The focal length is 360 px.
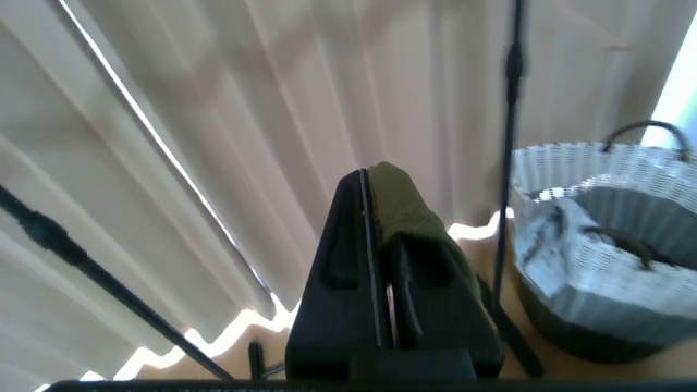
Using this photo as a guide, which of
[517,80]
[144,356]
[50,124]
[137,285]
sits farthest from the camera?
[144,356]

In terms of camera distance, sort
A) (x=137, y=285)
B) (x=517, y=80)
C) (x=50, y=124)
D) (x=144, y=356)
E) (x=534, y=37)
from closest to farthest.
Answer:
(x=517, y=80) < (x=50, y=124) < (x=534, y=37) < (x=137, y=285) < (x=144, y=356)

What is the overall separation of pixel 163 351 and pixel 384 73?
115.9 centimetres

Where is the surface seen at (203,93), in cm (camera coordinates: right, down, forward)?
(-28.9, -20.7, 73.4)

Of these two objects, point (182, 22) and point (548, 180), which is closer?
point (182, 22)

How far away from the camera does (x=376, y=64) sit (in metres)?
0.81

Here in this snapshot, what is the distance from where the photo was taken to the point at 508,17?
81.6 cm

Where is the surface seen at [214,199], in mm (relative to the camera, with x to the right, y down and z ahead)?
(-314, 14, 864)

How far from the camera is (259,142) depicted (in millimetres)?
804

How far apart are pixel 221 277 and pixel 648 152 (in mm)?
1164

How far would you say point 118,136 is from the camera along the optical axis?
73.2cm

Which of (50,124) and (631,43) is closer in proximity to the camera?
(50,124)

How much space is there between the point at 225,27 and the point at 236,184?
370 millimetres

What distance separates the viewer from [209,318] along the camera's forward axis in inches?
45.62

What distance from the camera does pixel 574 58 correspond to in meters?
0.94

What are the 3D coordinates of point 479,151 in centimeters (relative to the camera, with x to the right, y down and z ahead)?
(40.2, -12.5, 106.0)

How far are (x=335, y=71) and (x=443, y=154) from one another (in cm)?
42.3

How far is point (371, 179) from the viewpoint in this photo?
0.375 feet

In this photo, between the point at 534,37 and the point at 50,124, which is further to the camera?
the point at 534,37

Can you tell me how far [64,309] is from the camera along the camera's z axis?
100.8 centimetres

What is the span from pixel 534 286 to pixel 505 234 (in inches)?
4.81

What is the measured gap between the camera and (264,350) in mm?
1169

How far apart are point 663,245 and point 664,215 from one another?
0.12 m
